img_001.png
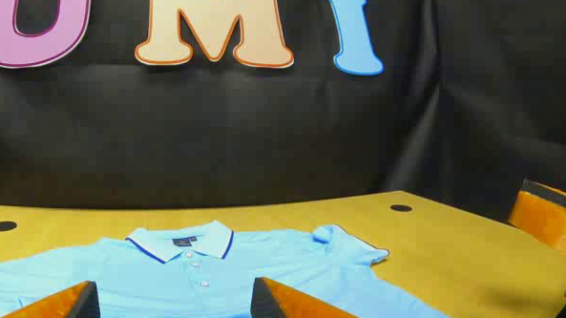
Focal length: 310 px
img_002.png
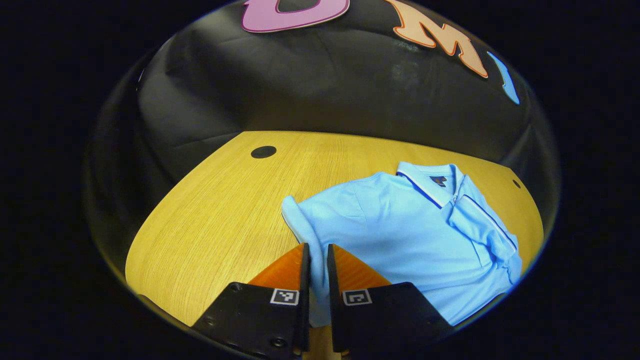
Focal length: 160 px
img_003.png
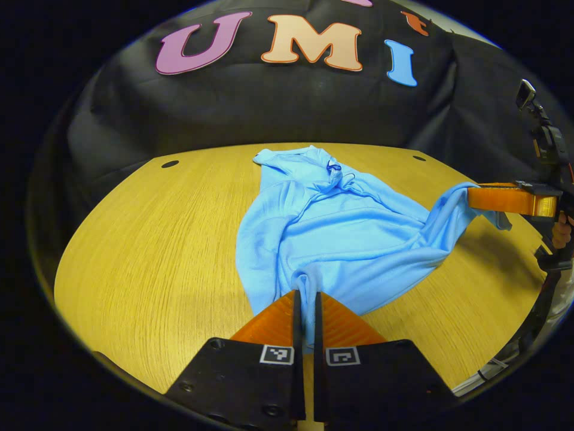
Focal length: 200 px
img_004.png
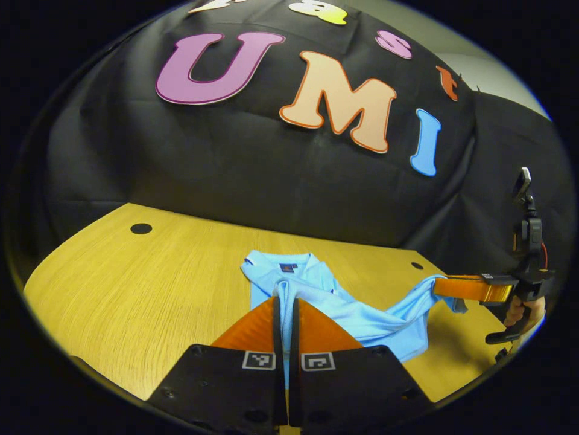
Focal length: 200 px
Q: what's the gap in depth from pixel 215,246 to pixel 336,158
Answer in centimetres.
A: 10.0 cm
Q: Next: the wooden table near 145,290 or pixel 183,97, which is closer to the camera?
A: The wooden table near 145,290
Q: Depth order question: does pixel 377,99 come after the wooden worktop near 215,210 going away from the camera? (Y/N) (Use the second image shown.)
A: Y
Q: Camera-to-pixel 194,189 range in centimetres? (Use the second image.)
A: 20.8 cm
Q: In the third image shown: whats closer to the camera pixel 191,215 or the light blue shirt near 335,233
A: The light blue shirt near 335,233
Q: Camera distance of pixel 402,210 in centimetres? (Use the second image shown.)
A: 18.7 cm
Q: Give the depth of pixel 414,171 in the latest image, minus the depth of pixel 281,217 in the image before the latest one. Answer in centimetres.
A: 30.4 cm
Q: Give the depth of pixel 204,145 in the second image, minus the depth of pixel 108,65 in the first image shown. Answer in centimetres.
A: -7.0 cm
